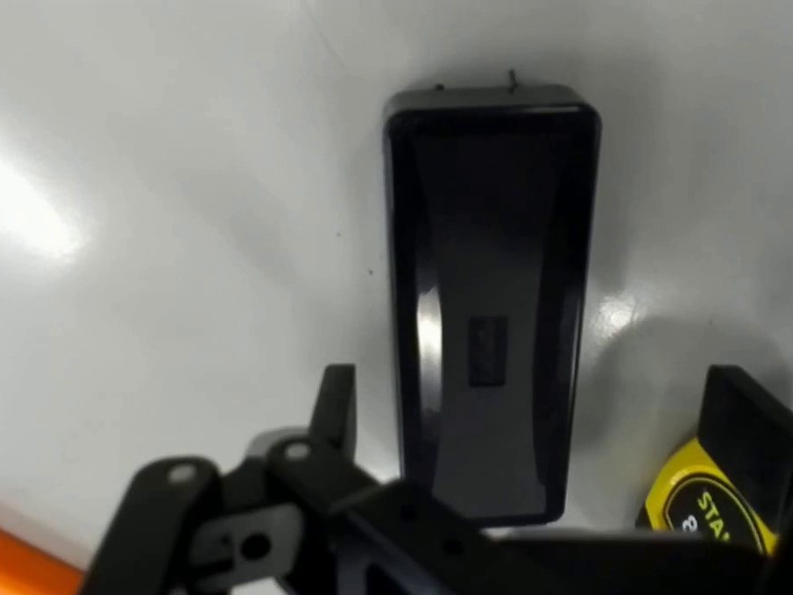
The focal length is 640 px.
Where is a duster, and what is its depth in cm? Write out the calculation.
Pixel: (488, 288)
Edge pixels: (392, 303), (584, 303)
Apparent size = 584 - 392 = 192 px
Physical size: about 4.8 cm
Distance = focal length * physical size / apparent size = 640 * 4.8 / 192 = 16.0 cm
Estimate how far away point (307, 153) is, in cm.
16.7
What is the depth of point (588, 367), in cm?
19.9
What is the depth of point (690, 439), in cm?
21.2
